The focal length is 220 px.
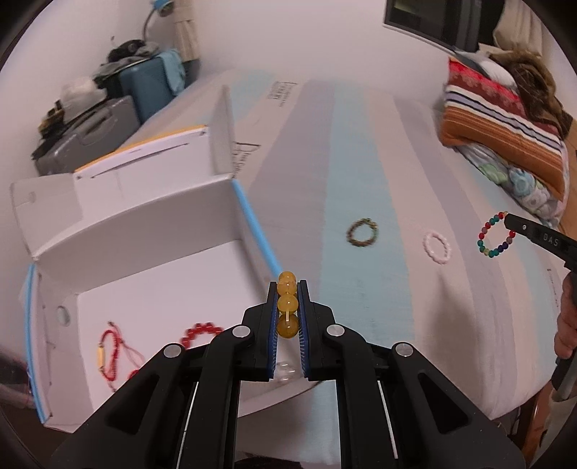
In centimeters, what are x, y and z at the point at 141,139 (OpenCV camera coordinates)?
(-48.7, -32.8, 57.5)

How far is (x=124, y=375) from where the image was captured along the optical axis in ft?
0.643

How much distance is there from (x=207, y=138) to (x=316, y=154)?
26.7cm

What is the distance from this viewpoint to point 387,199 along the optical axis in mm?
436

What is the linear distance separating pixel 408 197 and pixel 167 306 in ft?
1.701

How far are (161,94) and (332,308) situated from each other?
1.112m

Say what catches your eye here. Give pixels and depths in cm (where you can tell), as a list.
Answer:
- open white box [151,267]: 29.9 cm
- red cord bracelet [111,355]
- dark green-brown bracelet [362,233]
- yellow bead bracelet [287,308]
- striped sheet [361,152]: 56.0 cm
- red bead bracelet [199,330]

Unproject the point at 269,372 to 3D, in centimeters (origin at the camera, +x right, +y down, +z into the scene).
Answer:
(-0.5, 4.4, 6.3)

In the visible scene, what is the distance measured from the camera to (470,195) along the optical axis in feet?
1.646

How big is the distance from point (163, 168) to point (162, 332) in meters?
0.331

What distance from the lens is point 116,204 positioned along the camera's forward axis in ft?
1.233

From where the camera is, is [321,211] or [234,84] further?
[234,84]

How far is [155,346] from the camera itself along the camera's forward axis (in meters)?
0.232

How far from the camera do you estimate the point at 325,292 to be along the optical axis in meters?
0.299

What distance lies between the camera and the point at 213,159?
442 millimetres

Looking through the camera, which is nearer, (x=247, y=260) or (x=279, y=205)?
(x=247, y=260)

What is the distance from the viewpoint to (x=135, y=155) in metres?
0.367

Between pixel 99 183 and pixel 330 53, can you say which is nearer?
pixel 99 183
